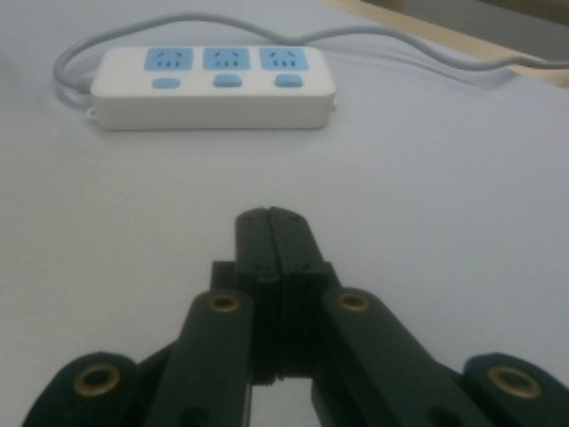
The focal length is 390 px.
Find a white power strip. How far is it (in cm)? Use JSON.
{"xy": [203, 86], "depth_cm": 26.2}
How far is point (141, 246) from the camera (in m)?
0.209
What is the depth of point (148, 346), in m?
0.173
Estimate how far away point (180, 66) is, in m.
0.279
